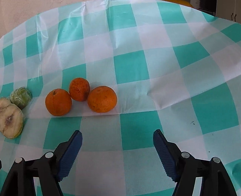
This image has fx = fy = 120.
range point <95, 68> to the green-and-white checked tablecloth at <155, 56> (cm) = 11.3
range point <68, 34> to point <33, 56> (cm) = 10.9
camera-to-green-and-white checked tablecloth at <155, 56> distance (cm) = 19.3
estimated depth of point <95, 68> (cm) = 21.2
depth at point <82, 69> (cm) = 21.7
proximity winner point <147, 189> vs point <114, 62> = point <147, 189>
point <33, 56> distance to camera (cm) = 21.4
